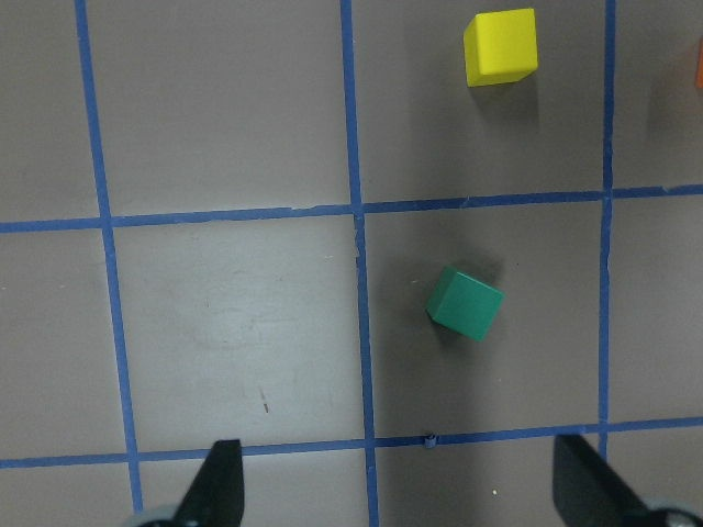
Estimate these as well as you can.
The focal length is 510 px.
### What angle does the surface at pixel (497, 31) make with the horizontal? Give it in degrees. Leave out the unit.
2

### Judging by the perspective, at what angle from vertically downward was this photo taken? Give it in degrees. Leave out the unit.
8

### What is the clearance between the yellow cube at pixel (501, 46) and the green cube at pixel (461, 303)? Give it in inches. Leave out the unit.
6.4

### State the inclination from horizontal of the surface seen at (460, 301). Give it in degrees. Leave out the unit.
7

